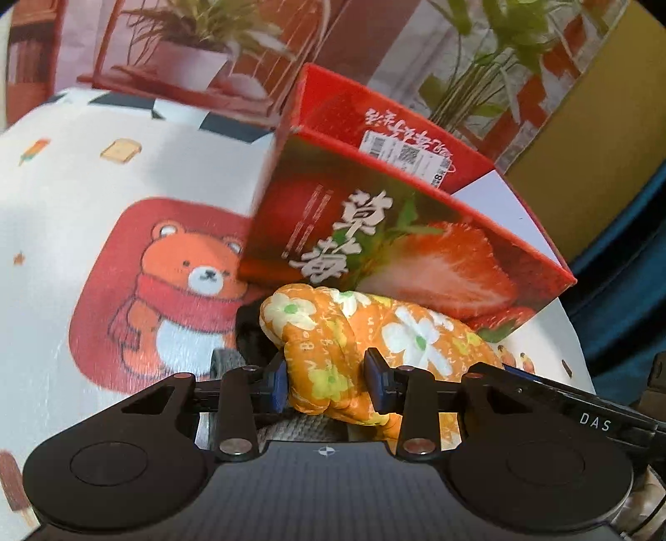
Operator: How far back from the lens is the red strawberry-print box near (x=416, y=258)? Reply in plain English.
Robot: I'd estimate 216 millimetres.
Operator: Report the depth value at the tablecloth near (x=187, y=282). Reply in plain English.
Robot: 209 millimetres from the camera.
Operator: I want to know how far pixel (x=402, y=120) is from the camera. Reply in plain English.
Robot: Its depth is about 343 millimetres.
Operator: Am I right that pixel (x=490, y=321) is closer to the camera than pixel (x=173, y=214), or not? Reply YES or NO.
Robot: NO
